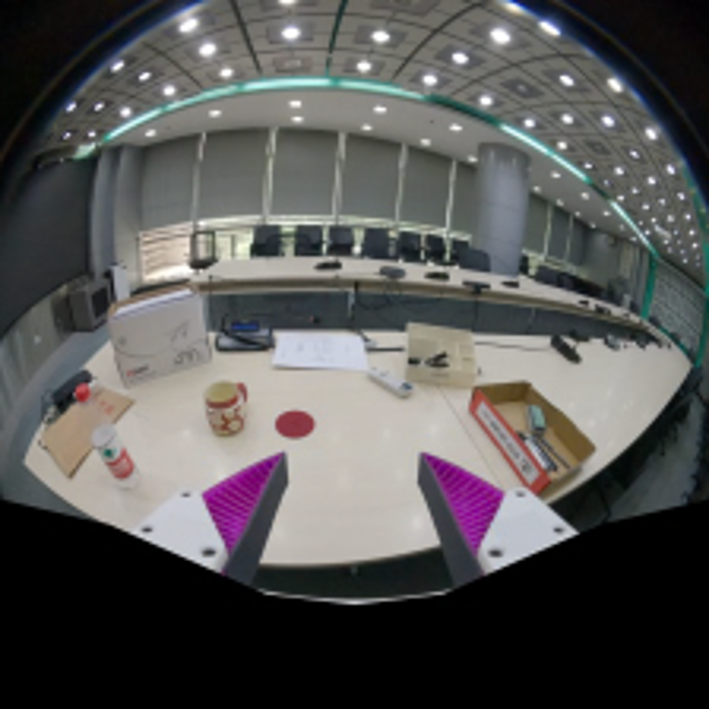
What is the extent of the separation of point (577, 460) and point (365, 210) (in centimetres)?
574.1

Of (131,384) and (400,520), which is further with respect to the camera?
(131,384)

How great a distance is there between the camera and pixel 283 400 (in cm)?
67.2

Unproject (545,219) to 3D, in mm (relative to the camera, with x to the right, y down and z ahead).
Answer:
(5641, -3955, 5987)

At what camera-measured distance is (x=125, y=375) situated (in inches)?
23.28

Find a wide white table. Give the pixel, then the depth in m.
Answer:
[365, 460], 0.523 m

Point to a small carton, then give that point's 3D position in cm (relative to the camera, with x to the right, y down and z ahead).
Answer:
[438,356], at (22.9, 0.8, 75.0)

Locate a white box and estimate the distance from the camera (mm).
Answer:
[159,333], 638 mm

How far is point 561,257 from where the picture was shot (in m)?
6.824

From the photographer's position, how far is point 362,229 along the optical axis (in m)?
5.411

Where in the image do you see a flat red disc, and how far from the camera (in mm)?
[295,422], 604 mm

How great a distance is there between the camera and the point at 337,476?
1.584 feet

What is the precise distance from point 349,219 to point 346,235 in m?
0.436

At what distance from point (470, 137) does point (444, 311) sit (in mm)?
3698

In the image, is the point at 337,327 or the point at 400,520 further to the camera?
the point at 337,327

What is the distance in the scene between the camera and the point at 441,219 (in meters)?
5.773

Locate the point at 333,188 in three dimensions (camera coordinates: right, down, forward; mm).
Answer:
(-444, -3284, 4805)

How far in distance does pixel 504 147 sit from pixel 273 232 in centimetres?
443.5

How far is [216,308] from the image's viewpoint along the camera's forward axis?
238.8 cm

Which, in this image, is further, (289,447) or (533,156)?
(533,156)

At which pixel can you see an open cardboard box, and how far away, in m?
(533, 435), 0.589 m

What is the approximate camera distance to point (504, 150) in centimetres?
318.0

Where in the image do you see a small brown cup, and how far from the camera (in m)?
[226,406], 0.509 m
